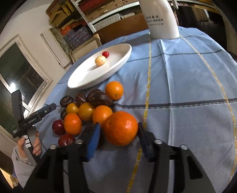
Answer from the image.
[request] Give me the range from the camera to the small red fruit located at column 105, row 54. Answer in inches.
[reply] Around 13.2 inches.
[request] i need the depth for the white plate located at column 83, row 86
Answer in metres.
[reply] 0.216 metres.
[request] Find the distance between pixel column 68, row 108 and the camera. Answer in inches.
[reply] Looks like 7.4 inches.
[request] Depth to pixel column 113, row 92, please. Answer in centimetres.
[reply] Somewhere near 16.5 centimetres.
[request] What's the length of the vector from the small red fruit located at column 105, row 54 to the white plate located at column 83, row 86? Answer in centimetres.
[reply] 19.8 centimetres
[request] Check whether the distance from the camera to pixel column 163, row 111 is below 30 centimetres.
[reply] yes
